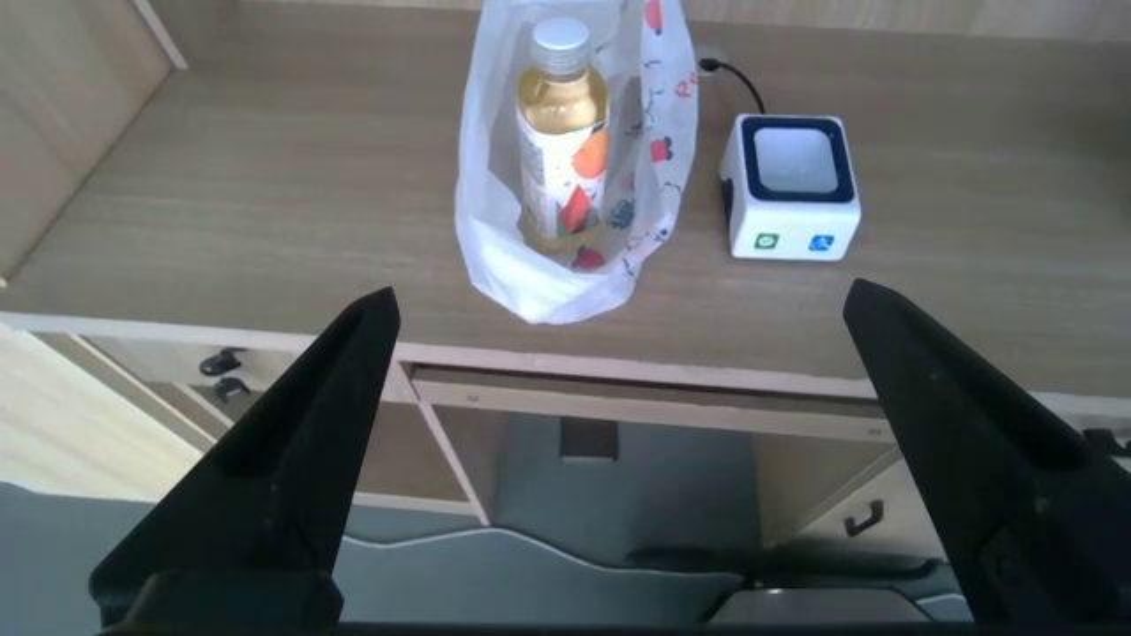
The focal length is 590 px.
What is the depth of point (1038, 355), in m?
0.457
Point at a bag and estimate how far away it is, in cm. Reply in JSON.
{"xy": [555, 290], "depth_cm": 40.3}
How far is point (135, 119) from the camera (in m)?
0.604
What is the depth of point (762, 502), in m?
1.082
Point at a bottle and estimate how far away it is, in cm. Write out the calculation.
Location: (562, 89)
Edge pixels: (520, 136), (608, 136)
Apparent size = 608 − 520 = 88 px
Physical size ≈ 6.3 cm
Distance = focal length × physical size ÷ apparent size = 590 × 6.3 ÷ 88 = 42.2 cm
